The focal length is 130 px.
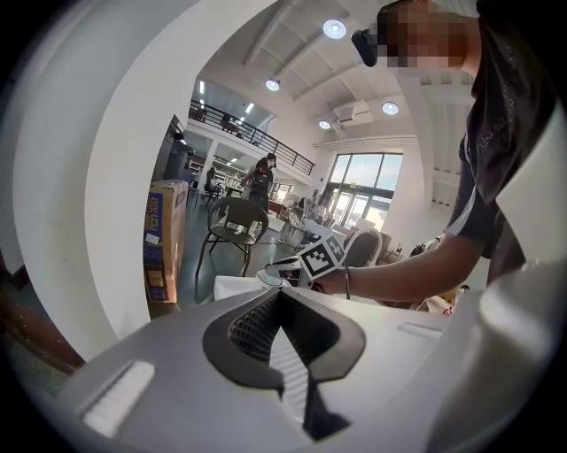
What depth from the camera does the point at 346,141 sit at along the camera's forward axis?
5110mm

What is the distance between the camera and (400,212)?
3510mm

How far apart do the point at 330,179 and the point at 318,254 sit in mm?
7034

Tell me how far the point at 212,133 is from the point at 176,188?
5.665 meters

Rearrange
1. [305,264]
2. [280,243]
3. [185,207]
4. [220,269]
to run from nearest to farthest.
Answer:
[305,264], [185,207], [220,269], [280,243]

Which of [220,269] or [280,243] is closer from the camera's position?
[220,269]

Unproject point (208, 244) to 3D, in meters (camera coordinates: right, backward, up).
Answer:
(-0.920, -1.565, -0.261)

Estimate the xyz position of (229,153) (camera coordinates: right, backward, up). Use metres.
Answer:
(-2.272, -5.314, 3.141)

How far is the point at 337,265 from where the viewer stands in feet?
0.771

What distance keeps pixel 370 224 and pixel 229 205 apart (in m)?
4.236

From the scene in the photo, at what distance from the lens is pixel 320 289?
0.276 metres

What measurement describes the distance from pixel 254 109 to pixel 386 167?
6.045 m

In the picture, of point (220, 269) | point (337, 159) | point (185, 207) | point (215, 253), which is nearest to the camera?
point (185, 207)

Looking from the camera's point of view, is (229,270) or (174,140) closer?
(174,140)

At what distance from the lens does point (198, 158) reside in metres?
4.852

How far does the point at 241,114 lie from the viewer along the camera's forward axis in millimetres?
4741

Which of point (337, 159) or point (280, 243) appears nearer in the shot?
point (280, 243)

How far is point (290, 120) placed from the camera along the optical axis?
5.472 m

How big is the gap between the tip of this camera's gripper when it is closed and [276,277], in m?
0.224

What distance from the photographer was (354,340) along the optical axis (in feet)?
0.140

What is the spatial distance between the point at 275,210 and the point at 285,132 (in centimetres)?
420.5

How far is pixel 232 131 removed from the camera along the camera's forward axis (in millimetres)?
4946

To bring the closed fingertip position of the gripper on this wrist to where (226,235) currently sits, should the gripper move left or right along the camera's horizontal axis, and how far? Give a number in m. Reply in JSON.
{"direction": "left", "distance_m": 0.443}

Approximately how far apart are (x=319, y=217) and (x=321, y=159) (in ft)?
18.259

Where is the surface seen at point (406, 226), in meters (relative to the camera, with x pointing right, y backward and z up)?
(3.946, -3.321, -0.088)

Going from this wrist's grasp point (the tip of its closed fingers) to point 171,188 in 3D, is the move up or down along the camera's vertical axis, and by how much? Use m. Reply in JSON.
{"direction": "up", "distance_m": 0.206}

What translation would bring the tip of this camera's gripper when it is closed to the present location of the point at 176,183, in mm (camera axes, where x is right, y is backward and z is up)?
(-607, -526, 287)
